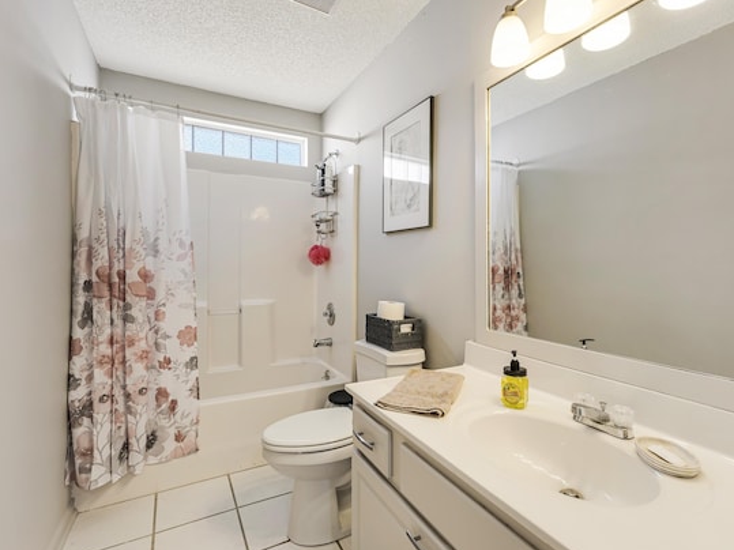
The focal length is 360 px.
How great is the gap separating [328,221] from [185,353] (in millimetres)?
1320

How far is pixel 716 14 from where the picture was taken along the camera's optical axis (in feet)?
2.47

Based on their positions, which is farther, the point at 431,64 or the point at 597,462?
the point at 431,64

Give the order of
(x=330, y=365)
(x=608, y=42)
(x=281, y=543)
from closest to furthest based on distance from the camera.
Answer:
1. (x=608, y=42)
2. (x=281, y=543)
3. (x=330, y=365)

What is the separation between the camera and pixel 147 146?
188 cm

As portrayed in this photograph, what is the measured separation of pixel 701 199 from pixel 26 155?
77.5 inches

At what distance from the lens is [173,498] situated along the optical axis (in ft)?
6.20

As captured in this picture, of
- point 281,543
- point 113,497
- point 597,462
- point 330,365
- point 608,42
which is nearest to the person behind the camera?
point 597,462

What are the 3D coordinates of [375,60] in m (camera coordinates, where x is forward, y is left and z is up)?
(2.19, -0.06, 1.33)

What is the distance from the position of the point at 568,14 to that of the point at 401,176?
1019 millimetres

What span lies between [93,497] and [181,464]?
37 cm

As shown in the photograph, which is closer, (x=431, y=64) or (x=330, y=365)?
(x=431, y=64)

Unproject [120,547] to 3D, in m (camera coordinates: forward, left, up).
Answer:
(1.57, 1.01, -1.13)

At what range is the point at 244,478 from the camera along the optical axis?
204 centimetres

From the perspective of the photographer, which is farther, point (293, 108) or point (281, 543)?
point (293, 108)

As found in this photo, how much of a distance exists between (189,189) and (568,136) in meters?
2.47

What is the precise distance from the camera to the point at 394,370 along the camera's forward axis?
1.63 metres

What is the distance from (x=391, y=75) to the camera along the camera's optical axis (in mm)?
2028

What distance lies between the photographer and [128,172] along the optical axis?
1807 mm

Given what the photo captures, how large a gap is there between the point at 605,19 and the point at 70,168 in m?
2.15

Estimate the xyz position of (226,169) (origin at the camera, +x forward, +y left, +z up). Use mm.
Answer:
(2825, 1072, 818)

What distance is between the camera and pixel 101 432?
1.72m

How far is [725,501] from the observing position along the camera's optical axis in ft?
1.89
